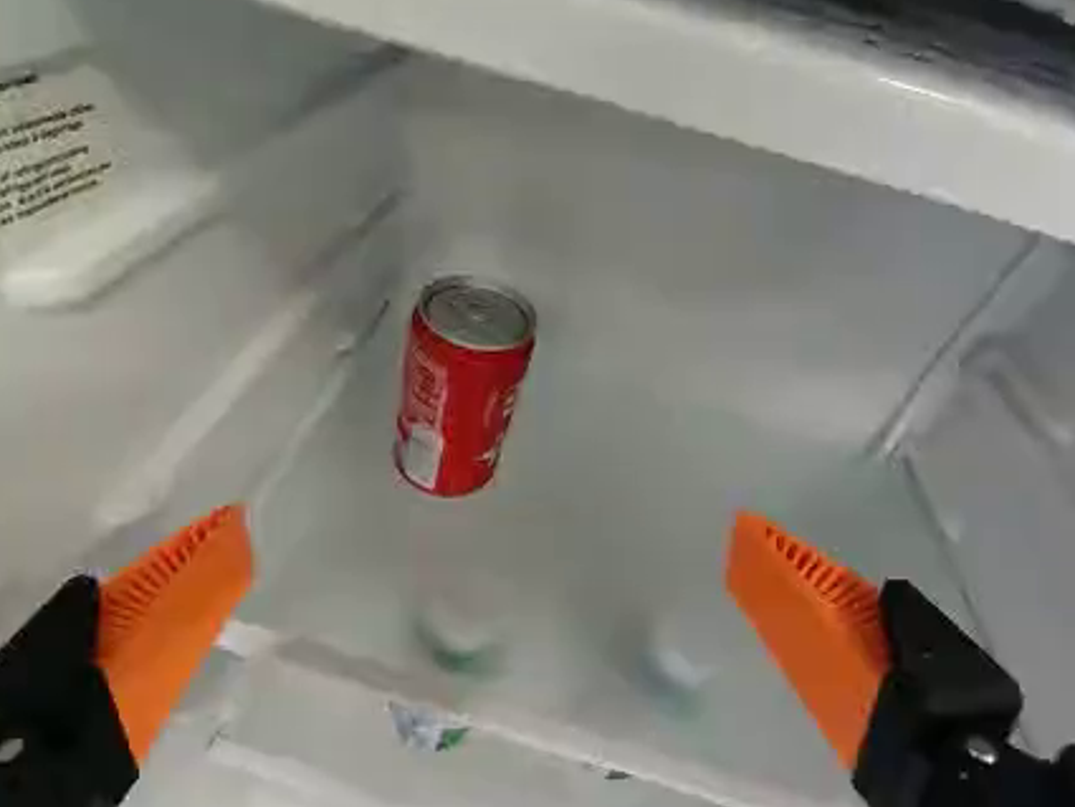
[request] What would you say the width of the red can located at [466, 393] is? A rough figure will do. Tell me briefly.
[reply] Probably around 0.05 m.
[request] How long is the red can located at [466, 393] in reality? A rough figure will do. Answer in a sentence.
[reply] I'd put the red can located at [466, 393] at 0.11 m.
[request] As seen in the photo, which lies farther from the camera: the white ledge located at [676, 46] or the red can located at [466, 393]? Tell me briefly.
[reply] The red can.
